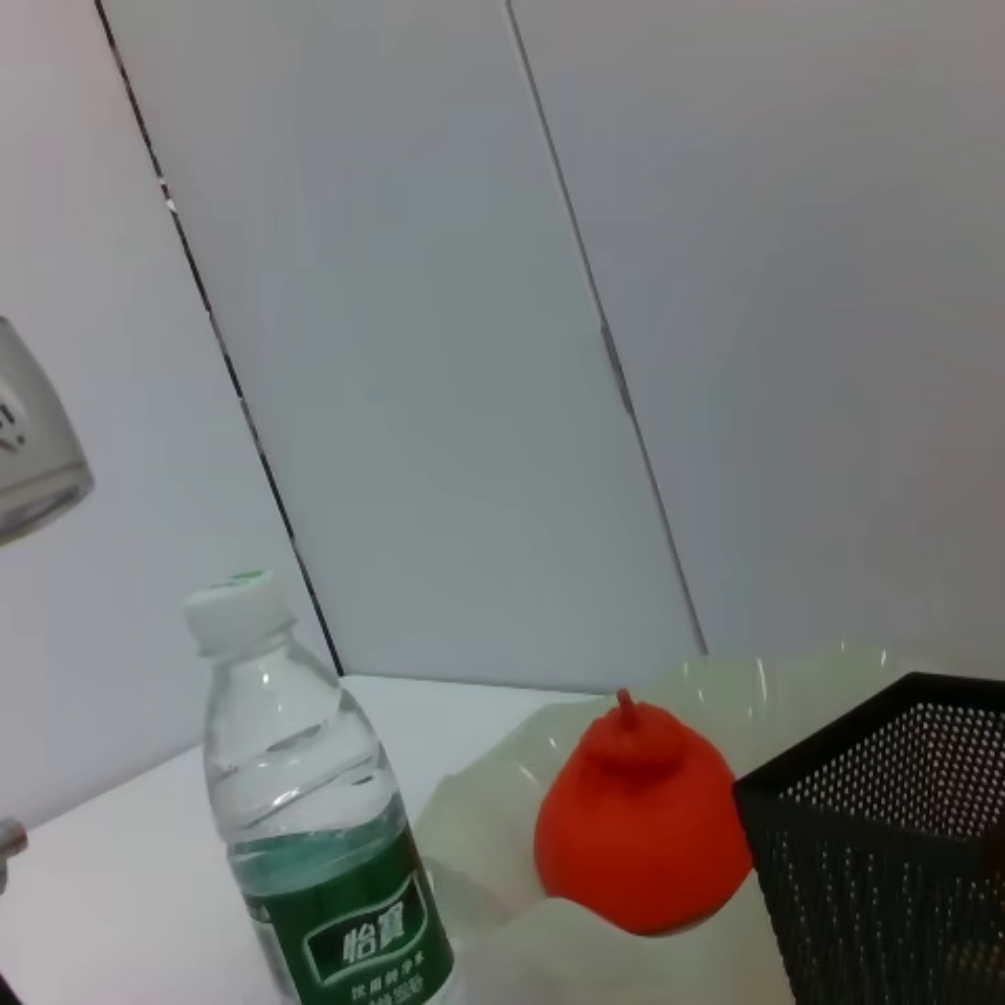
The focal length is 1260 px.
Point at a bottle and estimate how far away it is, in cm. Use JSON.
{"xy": [300, 784], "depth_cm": 40.5}
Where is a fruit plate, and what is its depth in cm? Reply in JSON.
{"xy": [534, 947], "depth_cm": 40.2}
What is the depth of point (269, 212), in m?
0.844
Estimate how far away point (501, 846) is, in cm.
50.6
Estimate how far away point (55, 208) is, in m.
0.882
